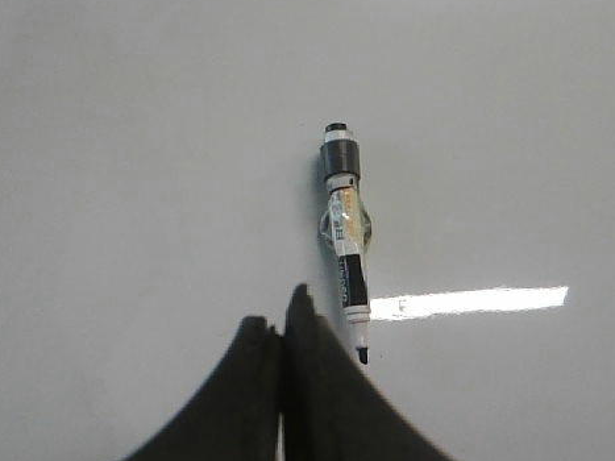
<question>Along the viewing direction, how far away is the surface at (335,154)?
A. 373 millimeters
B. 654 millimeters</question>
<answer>A</answer>
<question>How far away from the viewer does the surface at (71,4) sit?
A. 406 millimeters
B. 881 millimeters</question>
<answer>A</answer>
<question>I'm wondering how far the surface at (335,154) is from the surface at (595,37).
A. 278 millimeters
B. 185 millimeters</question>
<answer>B</answer>
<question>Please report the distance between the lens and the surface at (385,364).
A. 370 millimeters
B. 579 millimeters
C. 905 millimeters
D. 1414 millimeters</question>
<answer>A</answer>
